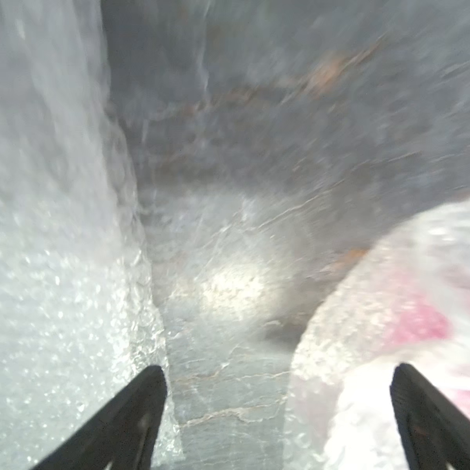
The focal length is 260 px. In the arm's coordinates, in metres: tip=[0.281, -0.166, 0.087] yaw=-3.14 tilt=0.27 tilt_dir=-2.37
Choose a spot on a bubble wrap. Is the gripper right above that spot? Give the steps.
Bubble wrap: pixel (28, 324)
Where the gripper would land: (249, 285)
Error right in the picture ~ -0.118 m
Error up in the picture ~ -0.008 m
Picture right, in the arm's axes = (cos(yaw), sin(yaw)) = (cos(-3.14), sin(-3.14)) = (-1.000, -0.002)
Picture up, in the arm's axes = (-sin(yaw), cos(yaw)) = (0.002, -1.000)
Move = error right * picture right + error up * picture up = -0.118 * (-1.000, -0.002) + (-0.008) * (0.002, -1.000) = (0.118, 0.008) m
Target = tip + move = (0.281, -0.166) + (0.118, 0.008) = (0.399, -0.158) m
Distance to move = sqrt(0.118**2 + 0.008**2) = 0.118 m
Lined up (within 0.02 m)? 0.118 >= 0.02, so no
